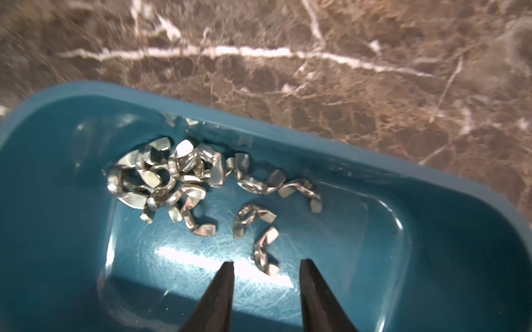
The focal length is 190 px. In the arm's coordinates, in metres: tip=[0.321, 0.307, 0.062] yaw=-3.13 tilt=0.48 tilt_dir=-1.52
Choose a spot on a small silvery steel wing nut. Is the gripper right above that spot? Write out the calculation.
Small silvery steel wing nut: pixel (148, 213)
Going straight down, the gripper lands at: (266, 240)
Error right in the picture ≈ -0.084 m
Error up in the picture ≈ 0.019 m
Picture right, in the arm's axes = (cos(yaw), sin(yaw)) = (cos(-3.13), sin(-3.13)) = (-1.000, -0.012)
Picture up, in the arm's axes = (-sin(yaw), cos(yaw)) = (0.012, -1.000)
Move = error right * picture right + error up * picture up = -0.084 * (-1.000, -0.012) + 0.019 * (0.012, -1.000) = (0.084, -0.018) m
Target = tip + move = (0.321, 0.307) + (0.084, -0.018) = (0.405, 0.289) m
Length of the move = sqrt(0.084^2 + (-0.018)^2) = 0.086 m
Lined up (within 0.02 m)? 0.086 >= 0.02, so no
